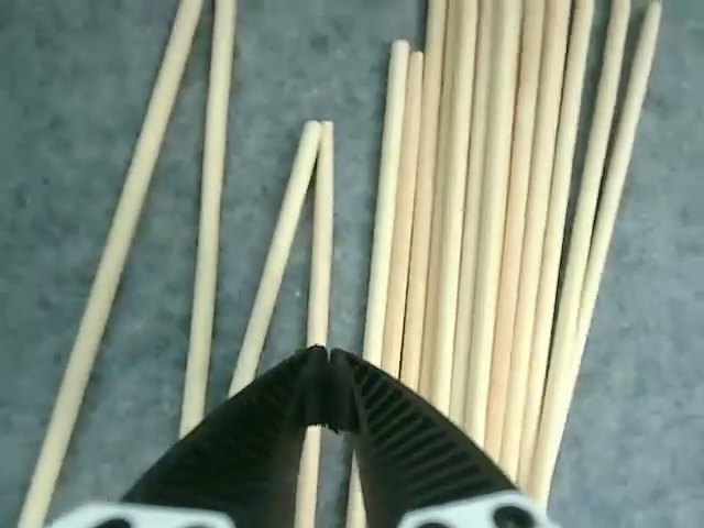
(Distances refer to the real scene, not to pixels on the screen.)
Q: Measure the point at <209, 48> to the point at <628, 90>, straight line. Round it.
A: roughly 13 cm
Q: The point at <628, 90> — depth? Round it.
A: roughly 16 cm
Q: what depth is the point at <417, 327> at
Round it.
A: roughly 15 cm
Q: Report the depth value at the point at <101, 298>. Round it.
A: roughly 14 cm
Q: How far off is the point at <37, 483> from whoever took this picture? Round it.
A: roughly 14 cm
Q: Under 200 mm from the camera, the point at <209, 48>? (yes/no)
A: yes
